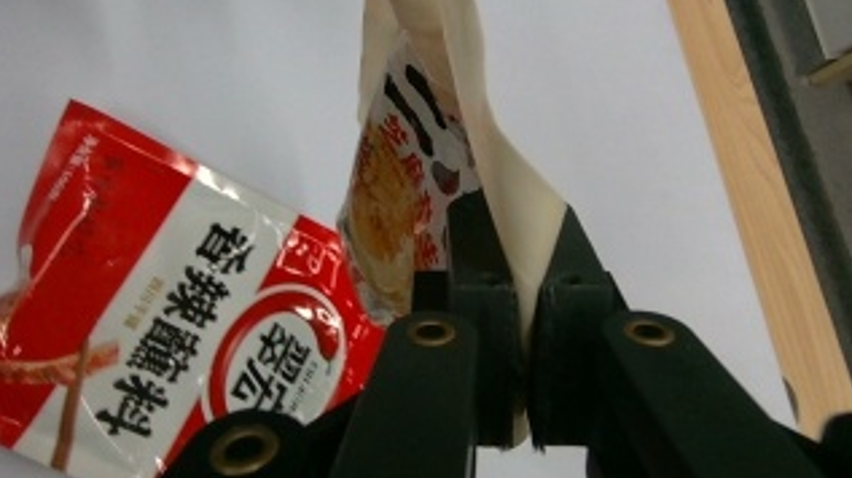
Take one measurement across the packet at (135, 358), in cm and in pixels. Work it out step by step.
Real size ≈ 15.3 cm
Edges: (75, 476), (227, 180)
Size in the image = √((227 - 75)² + (476 - 180)²) = 333 px
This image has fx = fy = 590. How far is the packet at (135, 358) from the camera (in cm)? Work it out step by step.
Depth = focal length · real size / size in the image = 590 · 15.3 / 333 = 27.1 cm
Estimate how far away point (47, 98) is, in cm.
30.1
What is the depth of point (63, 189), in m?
0.274
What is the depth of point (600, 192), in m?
0.400
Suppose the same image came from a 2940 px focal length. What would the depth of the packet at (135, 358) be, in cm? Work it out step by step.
Depth = focal length · real size / size in the image = 2940 · 15.3 / 333 = 135.1 cm
